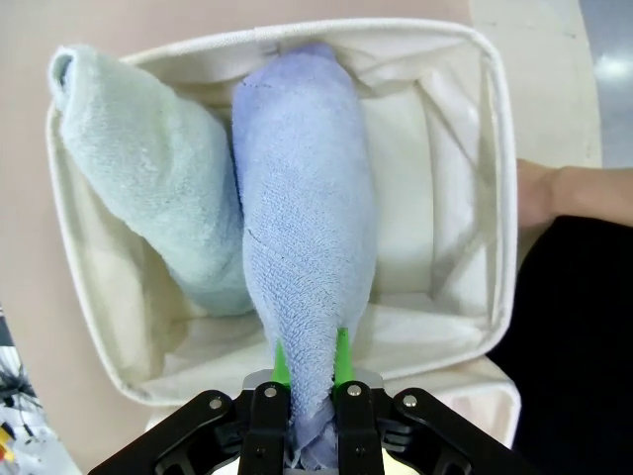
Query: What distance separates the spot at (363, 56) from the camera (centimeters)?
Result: 21.1 centimeters
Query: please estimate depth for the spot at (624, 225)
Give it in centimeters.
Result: 24.5 centimeters
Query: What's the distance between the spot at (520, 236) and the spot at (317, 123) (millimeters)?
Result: 313 millimeters
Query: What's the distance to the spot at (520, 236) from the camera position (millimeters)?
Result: 376 millimeters
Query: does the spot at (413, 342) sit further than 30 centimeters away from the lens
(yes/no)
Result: No
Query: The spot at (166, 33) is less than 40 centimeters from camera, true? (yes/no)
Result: Yes
